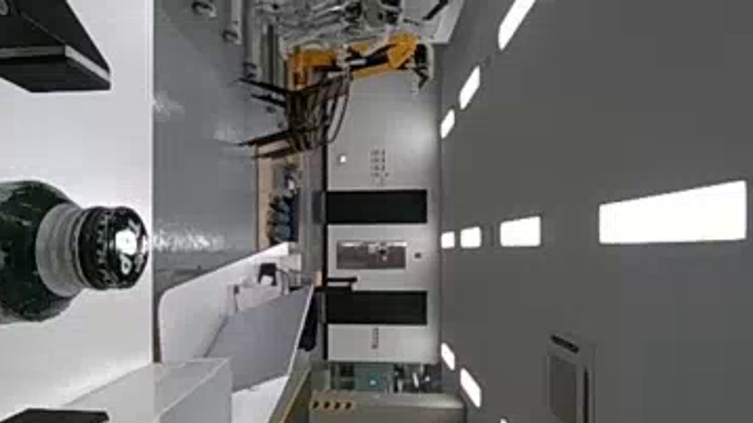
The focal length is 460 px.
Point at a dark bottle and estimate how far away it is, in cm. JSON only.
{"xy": [36, 249], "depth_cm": 18.5}
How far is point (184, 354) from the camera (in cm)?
82.4
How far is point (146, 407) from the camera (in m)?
0.340
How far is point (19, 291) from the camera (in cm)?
18.8
